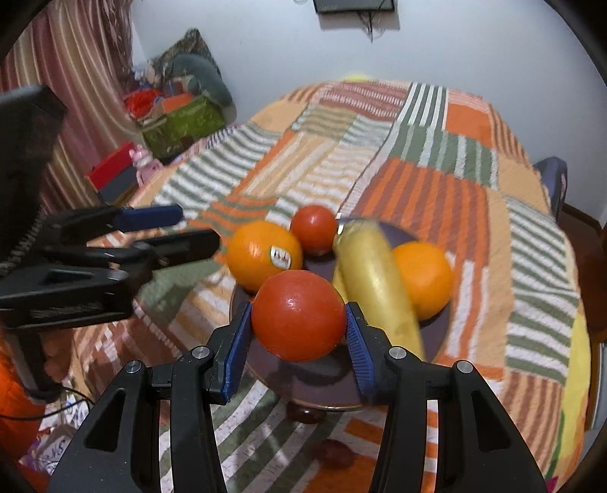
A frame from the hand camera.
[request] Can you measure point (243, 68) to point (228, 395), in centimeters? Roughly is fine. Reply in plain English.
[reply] The straight-line distance between point (243, 68) and point (228, 395) is 168 centimeters.
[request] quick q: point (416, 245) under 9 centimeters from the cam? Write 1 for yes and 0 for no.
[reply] 0
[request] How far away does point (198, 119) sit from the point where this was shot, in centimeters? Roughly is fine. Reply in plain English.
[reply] The distance between the lens and point (198, 119) is 129 centimeters.
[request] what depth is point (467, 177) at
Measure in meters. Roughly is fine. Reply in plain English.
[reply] Along the camera's viewing axis, point (467, 177) is 0.29 meters out.
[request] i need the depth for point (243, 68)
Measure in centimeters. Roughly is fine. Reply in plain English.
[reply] Point (243, 68) has a depth from the camera of 115 centimeters.
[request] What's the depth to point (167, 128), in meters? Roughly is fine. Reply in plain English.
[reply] Point (167, 128) sits 1.18 meters from the camera.
